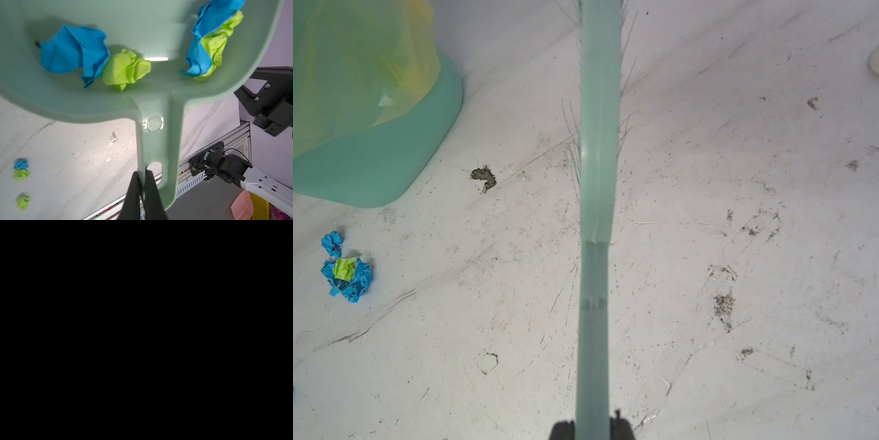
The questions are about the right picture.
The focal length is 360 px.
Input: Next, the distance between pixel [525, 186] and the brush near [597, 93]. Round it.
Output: About 27 cm
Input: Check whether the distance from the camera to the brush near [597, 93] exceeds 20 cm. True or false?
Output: False
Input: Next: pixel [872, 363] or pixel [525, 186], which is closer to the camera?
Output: Pixel [872, 363]
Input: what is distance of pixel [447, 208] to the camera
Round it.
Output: About 37 cm
